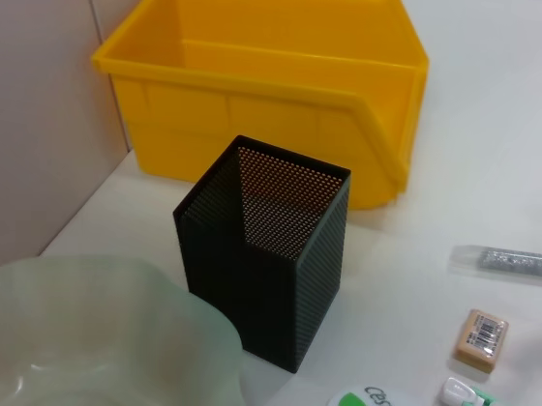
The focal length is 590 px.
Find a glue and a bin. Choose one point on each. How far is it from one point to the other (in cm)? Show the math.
Glue: at (497, 262), depth ≈ 39.3 cm
Bin: at (262, 116), depth ≈ 39.3 cm
Offset across the image ≈ 18.3 cm
Depth offset = 39.3 - 39.3 = 0.0 cm
Distance = sqrt(offset across the image^2 + depth offset^2) = sqrt(18.3^2 + 0.0^2) = 18.3 cm
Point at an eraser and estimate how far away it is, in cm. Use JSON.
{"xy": [482, 338], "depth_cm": 35.1}
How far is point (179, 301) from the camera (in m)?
0.335
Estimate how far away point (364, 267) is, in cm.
40.8
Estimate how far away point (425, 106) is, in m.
0.531
